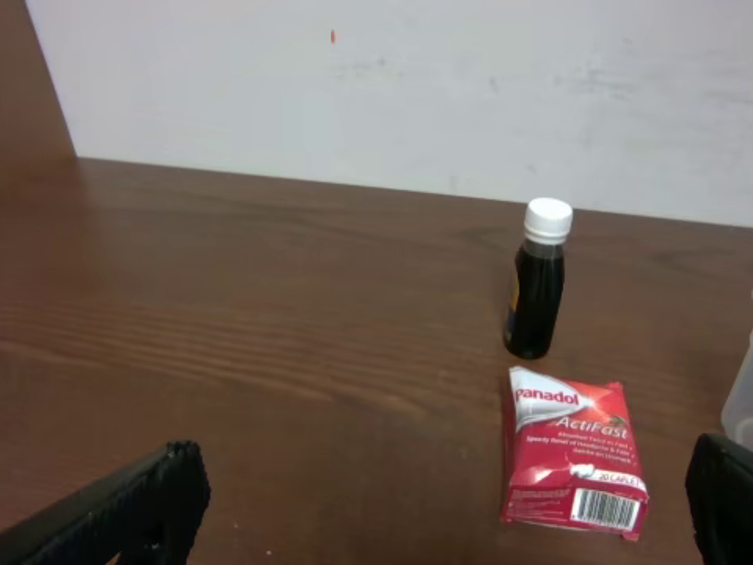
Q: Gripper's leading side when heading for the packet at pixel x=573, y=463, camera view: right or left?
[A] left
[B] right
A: B
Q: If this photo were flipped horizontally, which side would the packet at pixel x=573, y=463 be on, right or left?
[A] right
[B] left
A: B
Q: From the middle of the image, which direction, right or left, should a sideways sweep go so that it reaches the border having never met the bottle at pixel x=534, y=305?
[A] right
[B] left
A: B
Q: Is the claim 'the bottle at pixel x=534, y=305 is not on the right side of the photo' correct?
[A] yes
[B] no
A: B
